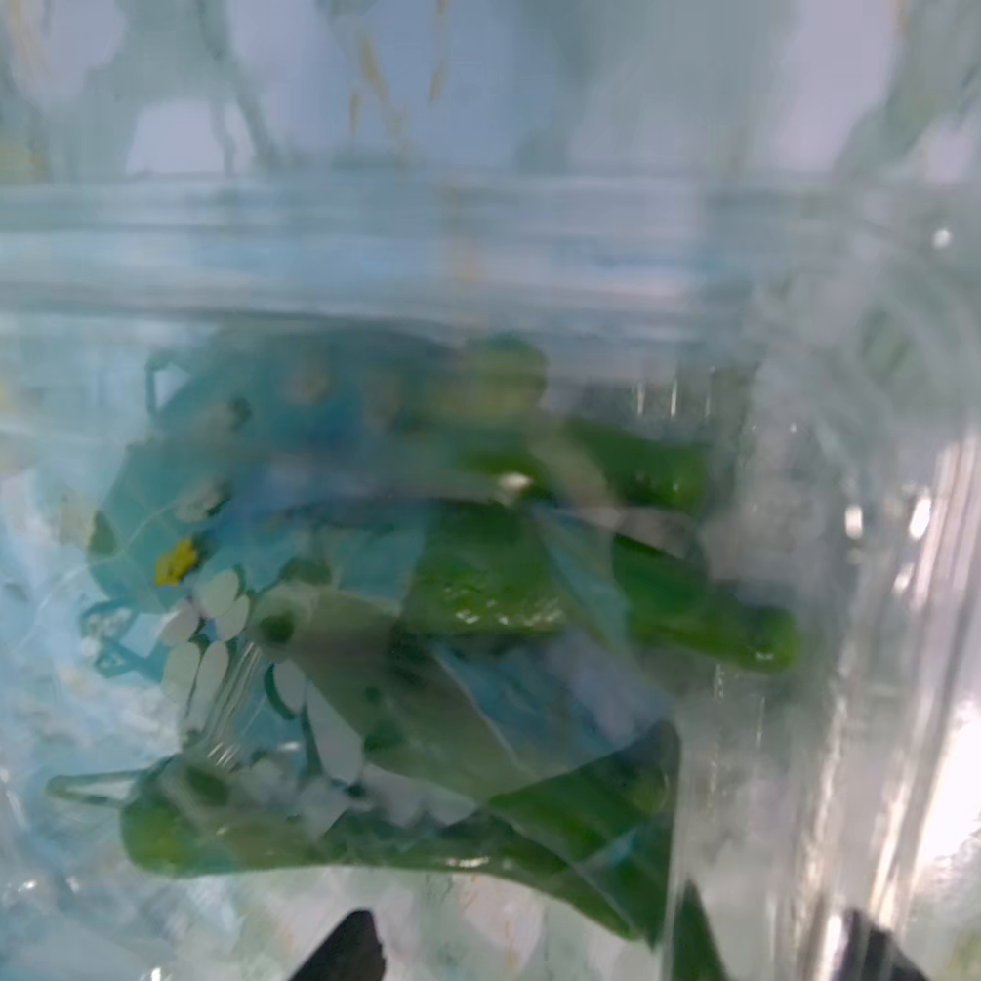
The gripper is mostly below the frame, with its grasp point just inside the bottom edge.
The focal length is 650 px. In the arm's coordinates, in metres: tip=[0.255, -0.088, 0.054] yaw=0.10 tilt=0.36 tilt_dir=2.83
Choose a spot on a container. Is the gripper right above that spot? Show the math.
Container: at (605, 436)
Spot straight below the gripper: (655, 771)
Offset right in the image: about -0.011 m
Offset up in the image: about 0.064 m
Image right, in the arm's axes = (cos(yaw), sin(yaw)) = (cos(0.10), sin(0.10)) = (0.995, 0.100)
Image up, in the arm's axes = (-sin(yaw), cos(yaw)) = (-0.100, 0.995)
Move = offset right * image right + offset up * image up = -0.011 * (0.995, 0.100) + 0.064 * (-0.100, 0.995) = (-0.017, 0.063) m
New position = tip + move = (0.255, -0.088) + (-0.017, 0.063) = (0.238, -0.025) m
Distance to move = sqrt((-0.017)^2 + 0.063^2) = 0.065 m
Lined up (within 0.02 m)? 0.065 >= 0.02, so no
